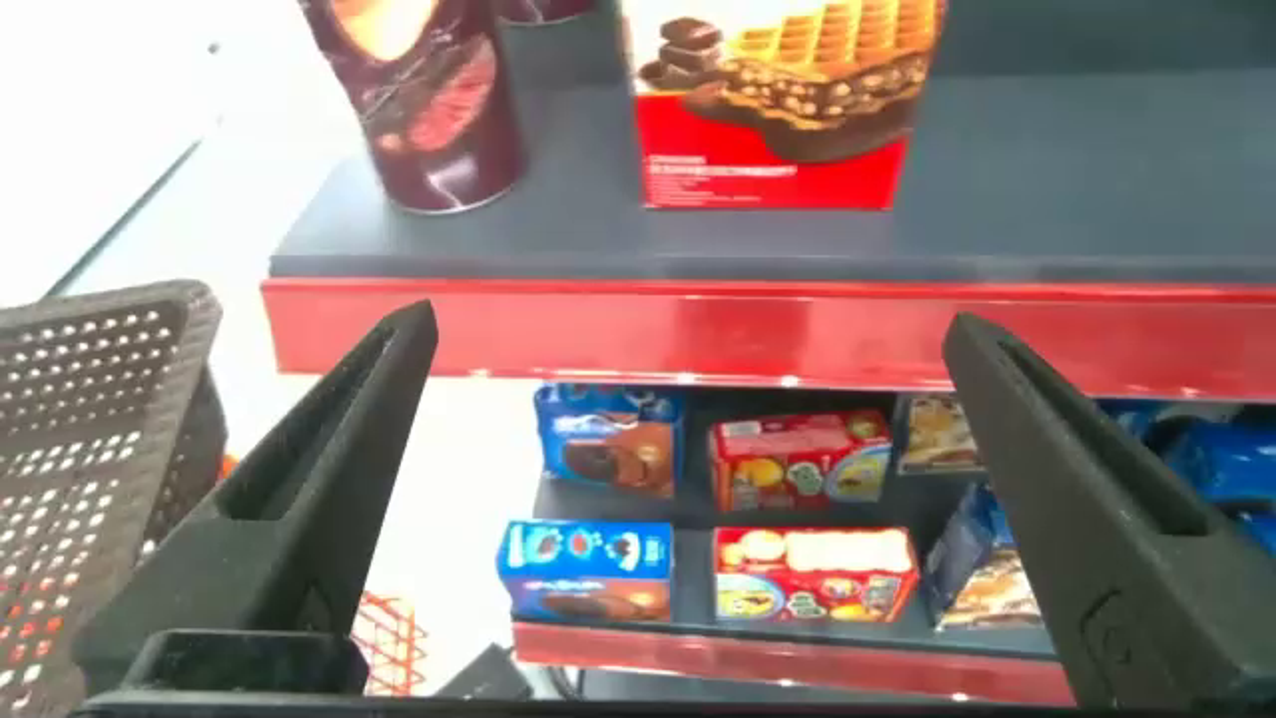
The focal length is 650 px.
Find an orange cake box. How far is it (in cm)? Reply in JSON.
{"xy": [800, 575], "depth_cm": 49.5}
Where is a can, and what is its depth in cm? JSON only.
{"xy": [413, 52], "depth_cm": 22.3}
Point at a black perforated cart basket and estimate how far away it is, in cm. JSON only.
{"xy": [112, 425], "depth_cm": 36.4}
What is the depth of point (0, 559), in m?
0.320
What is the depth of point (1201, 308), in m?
0.218
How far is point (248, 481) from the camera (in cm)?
8.1
